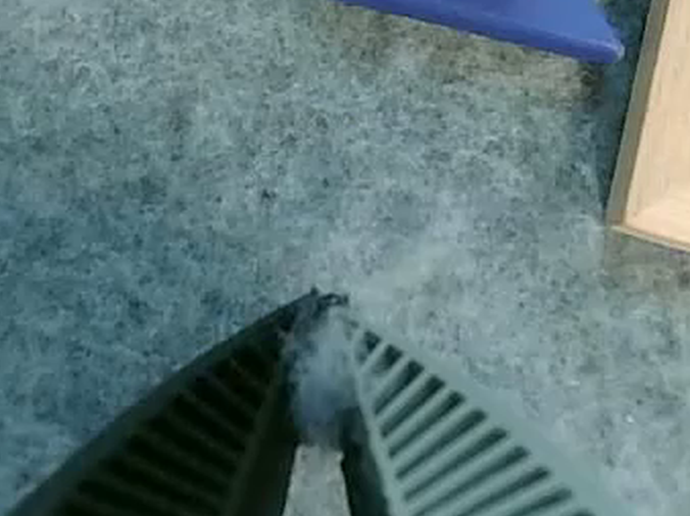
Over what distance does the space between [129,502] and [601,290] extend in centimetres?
8.1

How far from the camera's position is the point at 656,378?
142mm

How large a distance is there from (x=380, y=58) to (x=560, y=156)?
3.2 centimetres

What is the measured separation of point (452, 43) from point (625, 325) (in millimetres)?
52

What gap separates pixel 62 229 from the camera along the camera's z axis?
13.9 cm

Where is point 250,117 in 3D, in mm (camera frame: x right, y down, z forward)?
(-15, -22, 141)

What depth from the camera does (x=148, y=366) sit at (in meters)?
0.14

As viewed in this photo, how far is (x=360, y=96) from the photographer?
0.14 meters

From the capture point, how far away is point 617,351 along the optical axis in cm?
14.2

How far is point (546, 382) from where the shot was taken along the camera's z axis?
0.14 metres

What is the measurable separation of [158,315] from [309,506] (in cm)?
3.6

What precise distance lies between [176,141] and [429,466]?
0.07 m

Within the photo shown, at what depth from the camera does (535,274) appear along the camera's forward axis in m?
0.14

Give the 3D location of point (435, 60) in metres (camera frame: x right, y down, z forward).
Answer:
(0.014, -0.031, 0.143)

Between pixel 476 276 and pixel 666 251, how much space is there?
0.100 feet

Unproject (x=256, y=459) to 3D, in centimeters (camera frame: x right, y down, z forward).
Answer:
(-0.9, 2.1, 10.0)

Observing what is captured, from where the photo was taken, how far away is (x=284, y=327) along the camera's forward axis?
0.12 m

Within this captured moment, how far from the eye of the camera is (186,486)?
0.311 ft
